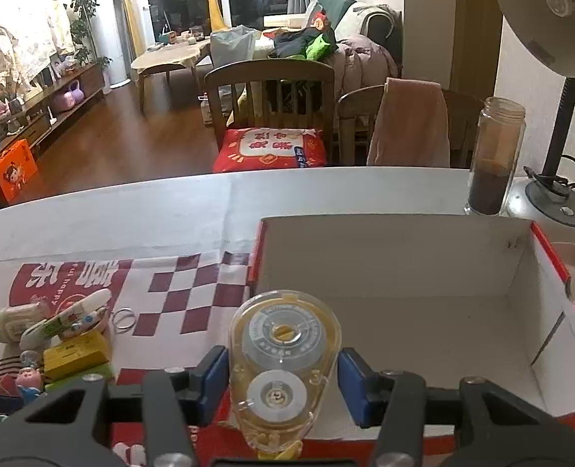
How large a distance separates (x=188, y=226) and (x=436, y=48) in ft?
5.953

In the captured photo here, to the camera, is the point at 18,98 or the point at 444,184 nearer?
the point at 444,184

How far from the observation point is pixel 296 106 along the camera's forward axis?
5.601 feet

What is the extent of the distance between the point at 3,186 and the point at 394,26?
8.641 ft

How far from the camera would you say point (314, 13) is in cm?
304.0

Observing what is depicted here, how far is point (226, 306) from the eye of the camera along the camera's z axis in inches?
15.09

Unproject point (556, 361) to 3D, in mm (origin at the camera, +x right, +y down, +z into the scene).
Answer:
(235, 105, 252)

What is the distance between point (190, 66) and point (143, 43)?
1653 millimetres

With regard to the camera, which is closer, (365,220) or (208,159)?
(365,220)

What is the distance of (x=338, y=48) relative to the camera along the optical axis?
5.460 ft

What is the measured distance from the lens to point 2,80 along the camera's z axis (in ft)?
7.480

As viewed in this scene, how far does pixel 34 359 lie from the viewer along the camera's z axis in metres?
0.326

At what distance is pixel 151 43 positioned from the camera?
3.984 metres

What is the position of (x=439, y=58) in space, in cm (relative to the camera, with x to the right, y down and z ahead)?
(81.0, -96.1, 175.8)

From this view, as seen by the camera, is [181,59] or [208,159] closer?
[208,159]

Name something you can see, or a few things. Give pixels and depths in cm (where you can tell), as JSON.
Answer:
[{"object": "open red box", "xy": [546, 377], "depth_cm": 26.4}, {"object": "desk lamp", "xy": [561, 24], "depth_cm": 26.1}, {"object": "clear yellow correction tape dispenser", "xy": [283, 357]}, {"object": "tall glass jar", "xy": [495, 160]}]

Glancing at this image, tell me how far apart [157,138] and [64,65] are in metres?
1.805

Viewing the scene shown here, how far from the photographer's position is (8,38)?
2.233 m
